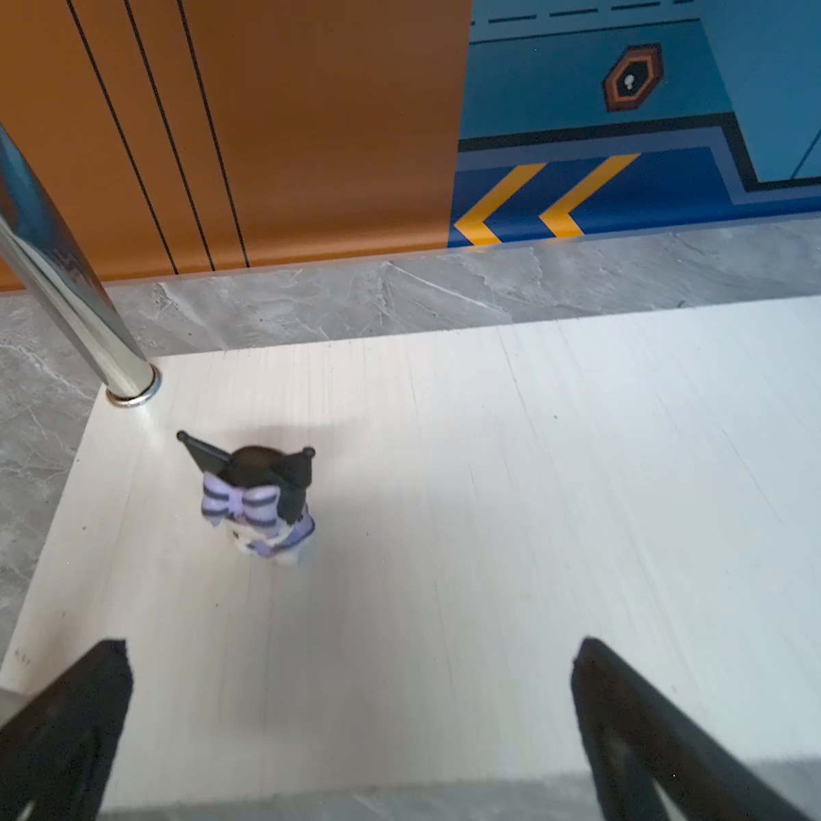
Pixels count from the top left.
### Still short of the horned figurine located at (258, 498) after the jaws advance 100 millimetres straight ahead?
No

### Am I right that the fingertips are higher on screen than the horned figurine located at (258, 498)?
No

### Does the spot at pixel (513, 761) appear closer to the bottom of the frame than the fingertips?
Yes

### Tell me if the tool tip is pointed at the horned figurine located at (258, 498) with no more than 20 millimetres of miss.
No

